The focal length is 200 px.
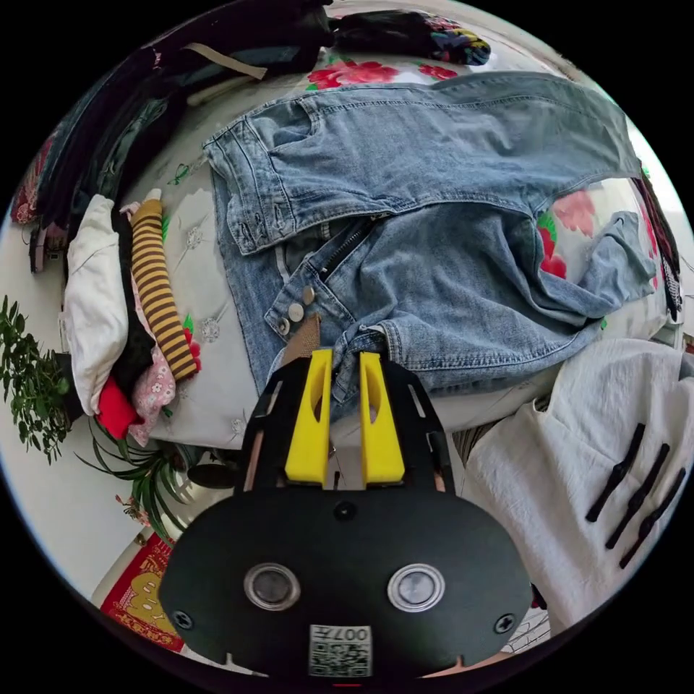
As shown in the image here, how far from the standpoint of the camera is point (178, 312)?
23.6 cm

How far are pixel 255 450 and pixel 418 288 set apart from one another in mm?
185

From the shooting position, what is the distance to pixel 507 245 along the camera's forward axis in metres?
0.160

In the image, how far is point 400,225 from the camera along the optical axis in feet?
0.526

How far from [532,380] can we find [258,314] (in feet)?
1.143

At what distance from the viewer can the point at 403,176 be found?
15.9 centimetres

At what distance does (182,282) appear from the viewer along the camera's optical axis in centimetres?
22.5

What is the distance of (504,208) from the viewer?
0.144 metres

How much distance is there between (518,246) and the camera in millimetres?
163

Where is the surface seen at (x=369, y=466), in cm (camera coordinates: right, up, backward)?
(0.7, -3.9, -6.4)

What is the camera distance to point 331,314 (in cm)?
19.6

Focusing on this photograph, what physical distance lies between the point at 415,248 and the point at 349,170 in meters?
0.110

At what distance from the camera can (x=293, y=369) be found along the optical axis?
0.105 meters

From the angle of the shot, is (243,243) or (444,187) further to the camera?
(243,243)

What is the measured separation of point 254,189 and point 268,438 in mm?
242

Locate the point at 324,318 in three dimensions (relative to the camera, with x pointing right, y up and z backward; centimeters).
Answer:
(-2.5, 3.5, -19.7)

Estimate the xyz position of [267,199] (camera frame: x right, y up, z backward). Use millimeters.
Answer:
(-85, 157, -163)

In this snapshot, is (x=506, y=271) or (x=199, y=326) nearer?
(x=506, y=271)

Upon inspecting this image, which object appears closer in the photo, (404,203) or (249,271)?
(404,203)

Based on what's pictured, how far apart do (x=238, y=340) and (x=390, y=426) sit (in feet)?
0.730

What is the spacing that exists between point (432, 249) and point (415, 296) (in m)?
0.050
